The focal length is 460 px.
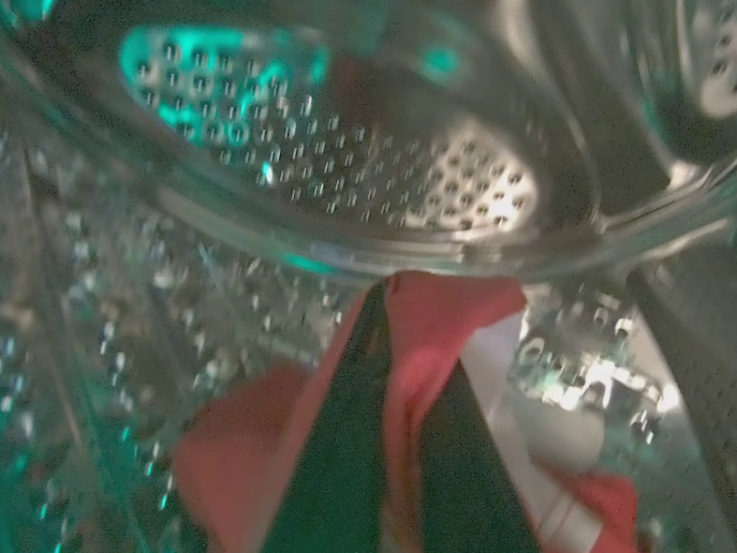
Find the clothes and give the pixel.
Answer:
(425, 321)

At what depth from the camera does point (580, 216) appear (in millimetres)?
305

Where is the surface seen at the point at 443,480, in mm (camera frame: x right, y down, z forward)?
(11, 30, 70)

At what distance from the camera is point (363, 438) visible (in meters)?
0.075

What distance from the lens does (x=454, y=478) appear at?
0.227 feet

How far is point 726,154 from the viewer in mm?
254

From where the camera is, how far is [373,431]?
76 millimetres

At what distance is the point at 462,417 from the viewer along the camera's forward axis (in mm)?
77

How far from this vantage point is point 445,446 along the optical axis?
0.075 metres

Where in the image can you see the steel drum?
(341, 151)

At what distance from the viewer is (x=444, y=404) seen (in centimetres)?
8.0
